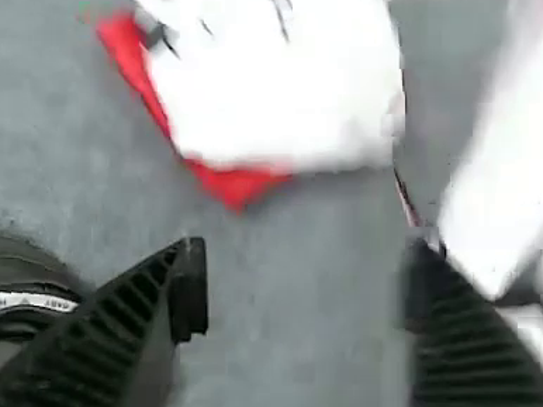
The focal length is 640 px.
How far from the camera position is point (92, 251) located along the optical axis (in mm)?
381

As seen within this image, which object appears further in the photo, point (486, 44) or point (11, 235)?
point (486, 44)

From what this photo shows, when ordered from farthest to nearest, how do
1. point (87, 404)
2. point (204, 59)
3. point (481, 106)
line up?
point (481, 106), point (204, 59), point (87, 404)

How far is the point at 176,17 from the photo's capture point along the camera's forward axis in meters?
0.405

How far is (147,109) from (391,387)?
0.782 ft

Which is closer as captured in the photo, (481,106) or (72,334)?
(72,334)

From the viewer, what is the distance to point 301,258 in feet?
1.403

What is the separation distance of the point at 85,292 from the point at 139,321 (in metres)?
0.282

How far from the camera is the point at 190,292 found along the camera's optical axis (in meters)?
0.120

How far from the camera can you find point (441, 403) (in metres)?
0.089

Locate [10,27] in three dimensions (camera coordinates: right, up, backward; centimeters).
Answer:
(-17.4, 11.7, -41.1)

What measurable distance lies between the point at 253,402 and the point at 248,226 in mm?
107

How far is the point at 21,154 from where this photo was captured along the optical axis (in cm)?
38.5

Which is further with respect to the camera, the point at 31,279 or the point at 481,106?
the point at 481,106

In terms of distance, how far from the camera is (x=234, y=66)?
41.1 centimetres

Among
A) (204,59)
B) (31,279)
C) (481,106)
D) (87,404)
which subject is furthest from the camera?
(481,106)

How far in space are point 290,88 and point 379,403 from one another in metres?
0.206

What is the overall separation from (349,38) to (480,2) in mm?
190

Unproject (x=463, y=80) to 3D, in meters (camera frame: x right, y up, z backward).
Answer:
(0.157, 0.100, -0.529)

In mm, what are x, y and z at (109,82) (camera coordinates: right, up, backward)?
(-110, 81, -421)

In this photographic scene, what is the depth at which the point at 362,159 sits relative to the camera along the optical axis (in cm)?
46.0

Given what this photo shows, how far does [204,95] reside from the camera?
399 mm

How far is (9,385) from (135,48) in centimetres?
34.1
